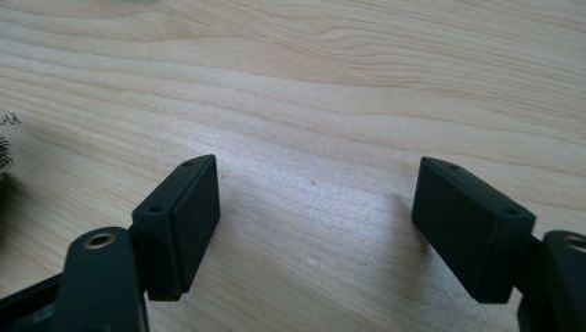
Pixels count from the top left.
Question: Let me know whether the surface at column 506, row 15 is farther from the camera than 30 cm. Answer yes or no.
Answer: No.

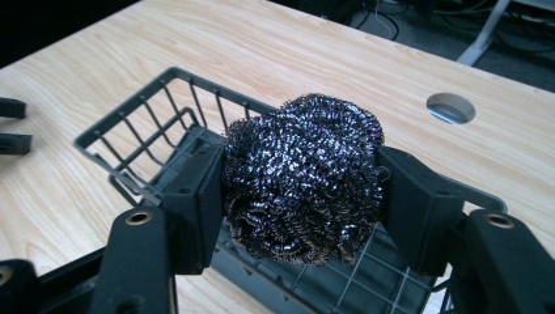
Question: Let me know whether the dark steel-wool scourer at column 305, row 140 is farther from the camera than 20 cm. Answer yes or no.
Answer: No.

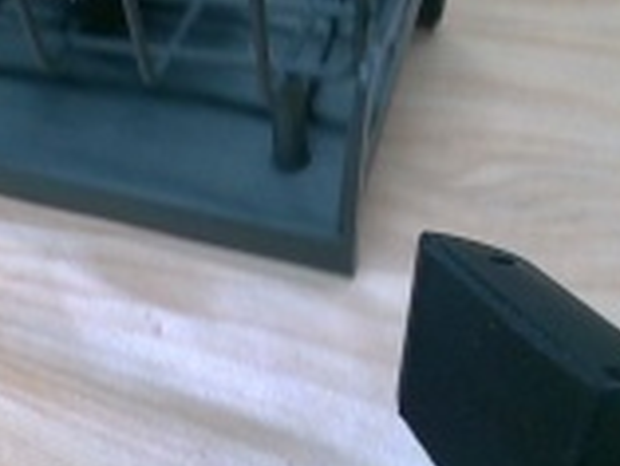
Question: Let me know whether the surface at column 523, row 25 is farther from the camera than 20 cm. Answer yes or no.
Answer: Yes.

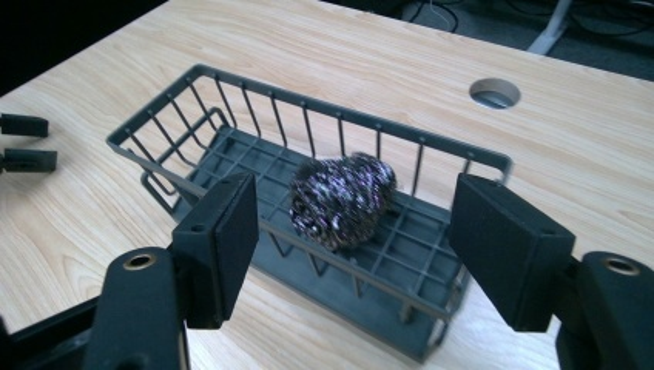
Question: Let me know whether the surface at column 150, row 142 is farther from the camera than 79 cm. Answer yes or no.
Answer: No.

